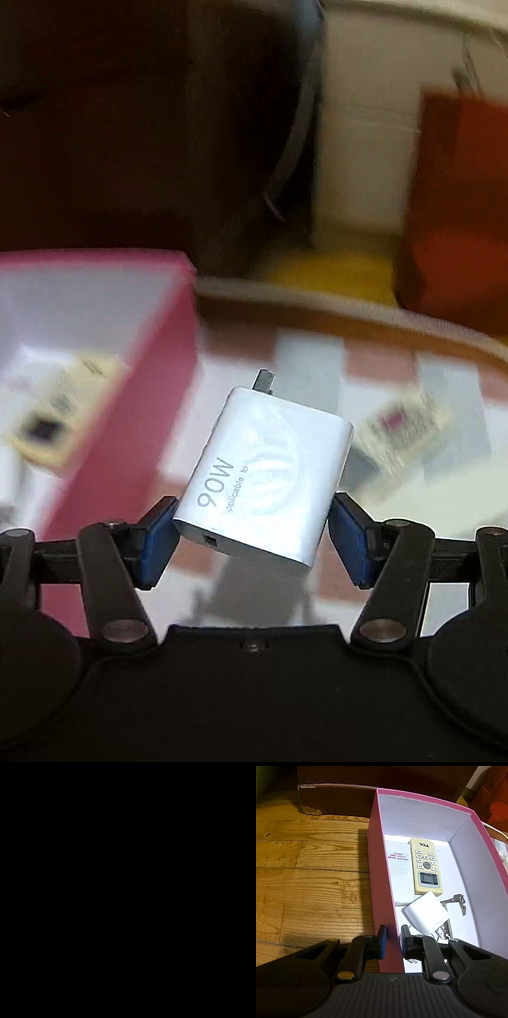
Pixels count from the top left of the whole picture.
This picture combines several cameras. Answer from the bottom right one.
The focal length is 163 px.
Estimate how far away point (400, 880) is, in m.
0.267
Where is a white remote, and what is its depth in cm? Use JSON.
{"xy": [400, 871], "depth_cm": 27.3}
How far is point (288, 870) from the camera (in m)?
0.248
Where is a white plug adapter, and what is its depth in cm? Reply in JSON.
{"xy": [426, 915], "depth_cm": 23.8}
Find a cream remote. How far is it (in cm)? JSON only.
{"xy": [426, 866], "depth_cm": 29.1}
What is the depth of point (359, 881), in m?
0.273
